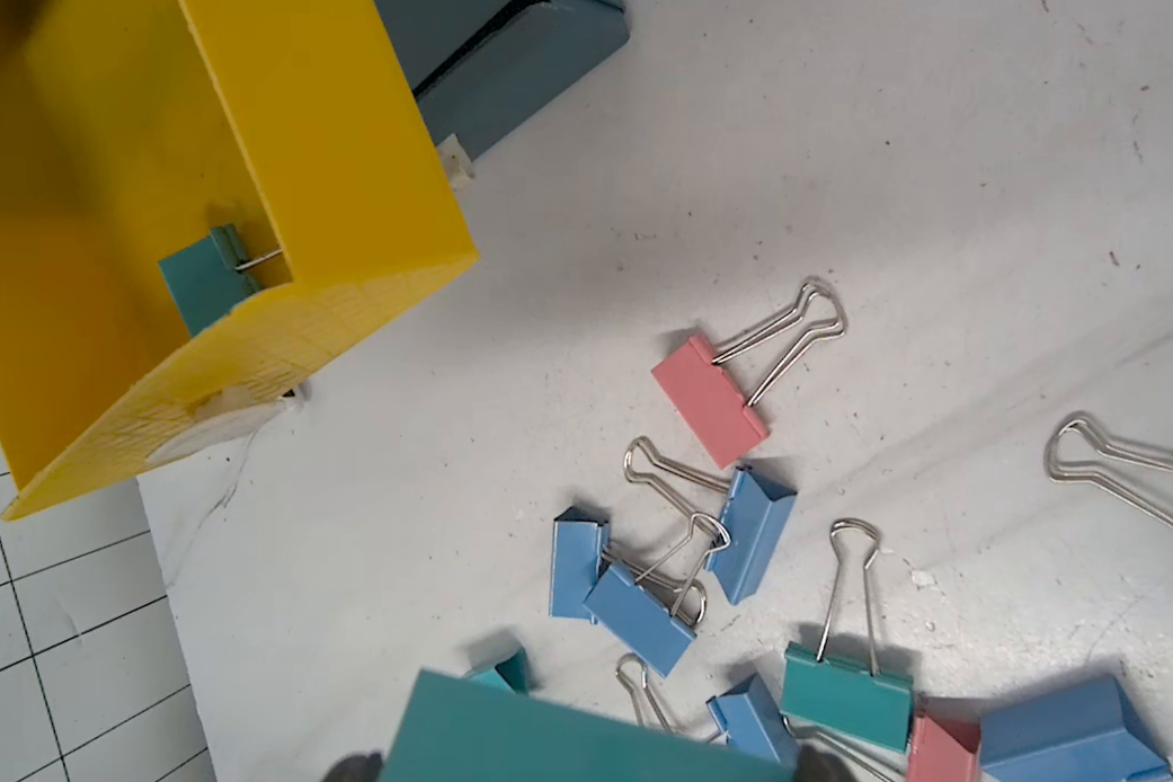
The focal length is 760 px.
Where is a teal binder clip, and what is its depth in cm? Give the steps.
Position in the image: (853, 700)
Endpoints: (840, 732), (877, 532)
Size in pixels = √((877 − 840)² + (732 − 532)²) = 203 px
Actual size ≈ 8.1 cm
Distance = focal length × actual size / size in pixels = 760 × 8.1 / 203 = 30.3 cm
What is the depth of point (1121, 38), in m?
0.235
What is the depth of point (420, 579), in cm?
46.7
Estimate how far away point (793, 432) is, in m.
0.316
